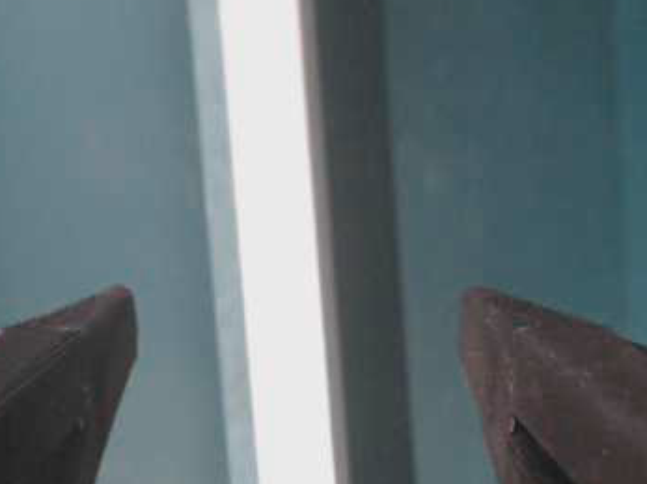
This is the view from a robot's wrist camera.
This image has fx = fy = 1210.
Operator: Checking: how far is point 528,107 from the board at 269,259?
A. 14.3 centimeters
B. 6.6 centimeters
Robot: B
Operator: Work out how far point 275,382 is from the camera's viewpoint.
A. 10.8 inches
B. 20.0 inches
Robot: A
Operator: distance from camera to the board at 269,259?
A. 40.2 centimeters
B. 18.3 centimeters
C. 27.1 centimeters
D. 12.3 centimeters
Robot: C
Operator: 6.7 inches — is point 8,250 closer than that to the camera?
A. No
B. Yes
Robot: A
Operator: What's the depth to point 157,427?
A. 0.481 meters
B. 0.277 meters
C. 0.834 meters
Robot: B
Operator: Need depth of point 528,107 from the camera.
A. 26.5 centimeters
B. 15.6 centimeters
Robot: A
